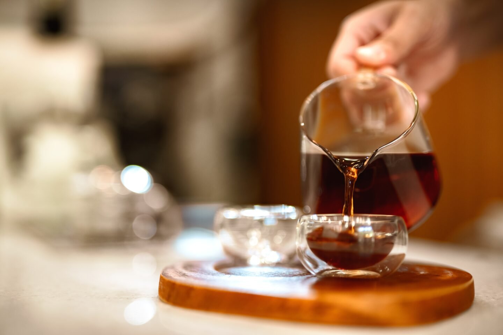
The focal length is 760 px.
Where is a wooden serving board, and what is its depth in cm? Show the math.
Pixel: (320, 294)
Opposite edges: (159, 287), (471, 299)
Size in the image = sqrt((471 - 159)^2 + (299 - 287)^2) = 312 px
Actual size ≈ 19.2 cm
Distance = focal length * actual size / size in the image = 760 * 19.2 / 312 = 46.8 cm
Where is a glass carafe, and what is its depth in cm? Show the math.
Pixel: (367, 150)
Opposite edges: (325, 82), (414, 225)
Size in the image = sqrt((414 - 325)^2 + (225 - 82)^2) = 168 px
Actual size ≈ 12.9 cm
Distance = focal length * actual size / size in the image = 760 * 12.9 / 168 = 58.4 cm
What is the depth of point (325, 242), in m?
0.49
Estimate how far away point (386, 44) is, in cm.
64.2
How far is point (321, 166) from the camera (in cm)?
57.5
